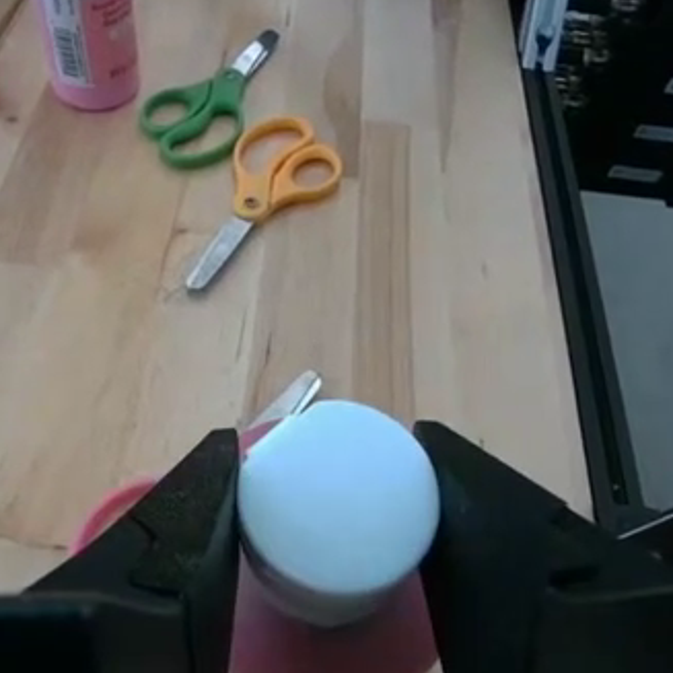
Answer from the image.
**width of the white cap at [336, 482] less than 1 cm? (Y/N)**
N

**If you use the white cap at [336, 482] as a reference, is the pink bottle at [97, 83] on the left or the right in the photo?**
left

**Take the pink bottle as the reference point: in the frame, is the white cap at [336, 482] up or down from it?**
down

**In camera depth, does carrying the white cap at [336, 482] to the pink bottle take it farther from the lens or closer to the lens?**
farther

